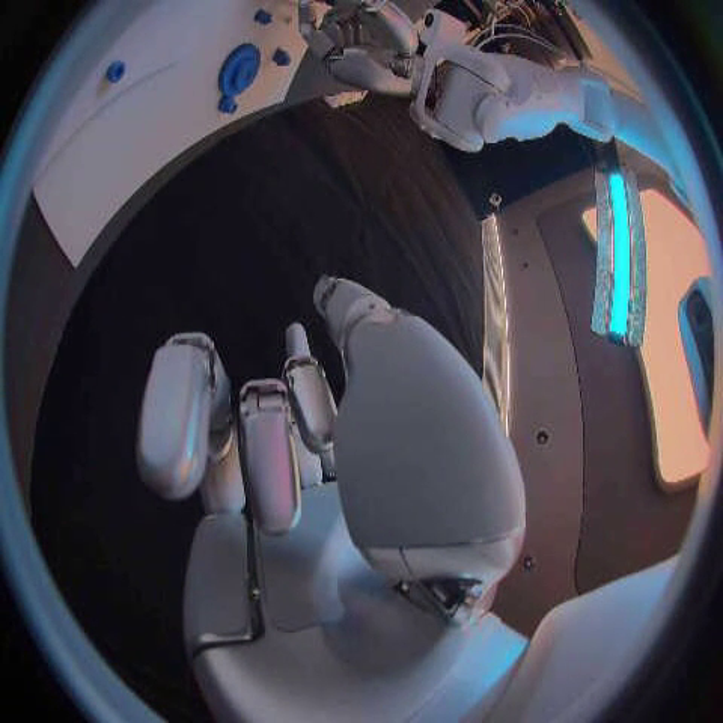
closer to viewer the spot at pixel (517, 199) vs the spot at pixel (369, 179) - The spot at pixel (369, 179).
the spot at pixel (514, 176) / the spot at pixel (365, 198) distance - 232.4 centimetres.
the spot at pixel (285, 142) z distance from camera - 59.5 centimetres.
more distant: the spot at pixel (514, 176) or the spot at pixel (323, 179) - The spot at pixel (514, 176).
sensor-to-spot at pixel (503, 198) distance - 181.7 centimetres.
